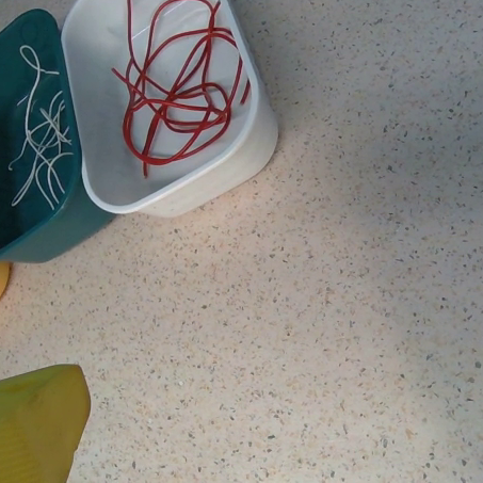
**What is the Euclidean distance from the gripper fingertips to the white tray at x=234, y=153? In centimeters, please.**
21.5 centimeters

